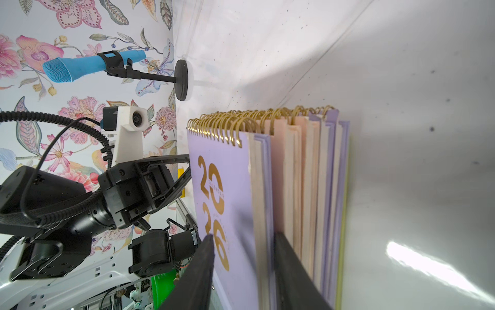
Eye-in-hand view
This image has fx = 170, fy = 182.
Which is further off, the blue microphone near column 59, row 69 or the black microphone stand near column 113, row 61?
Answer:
The black microphone stand
